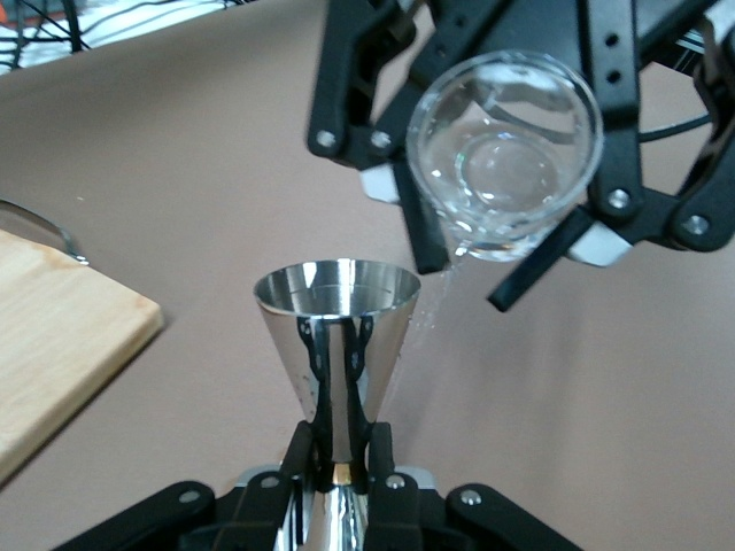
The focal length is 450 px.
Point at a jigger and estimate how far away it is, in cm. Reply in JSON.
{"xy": [340, 352], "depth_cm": 10.8}
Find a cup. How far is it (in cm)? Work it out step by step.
Position in the image: (503, 138)
Endpoints: (427, 196), (594, 100)
Apparent size = √((594 - 427)² + (196 - 100)²) = 193 px
Physical size ≈ 5.4 cm
Distance from the camera = focal length · physical size / apparent size = 450 · 5.4 / 193 = 12.6 cm
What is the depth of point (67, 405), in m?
0.216
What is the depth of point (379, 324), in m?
0.108
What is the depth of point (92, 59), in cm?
44.4
